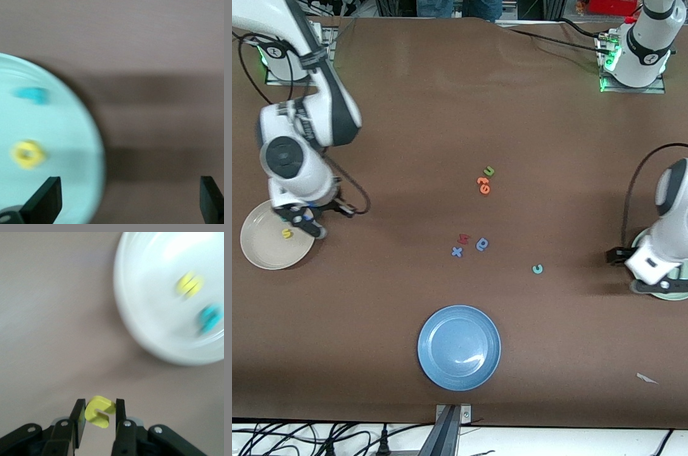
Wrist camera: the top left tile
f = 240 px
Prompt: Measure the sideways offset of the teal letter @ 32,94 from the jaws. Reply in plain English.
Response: To line the gripper up with the teal letter @ 32,94, it needs to move 0.094 m to the left.

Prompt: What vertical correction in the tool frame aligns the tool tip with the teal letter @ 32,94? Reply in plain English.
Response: In the eye-in-hand camera, the up/down gap between the gripper's aim and the teal letter @ 32,94 is 0.056 m up.

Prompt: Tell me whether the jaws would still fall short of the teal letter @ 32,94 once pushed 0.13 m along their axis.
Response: no

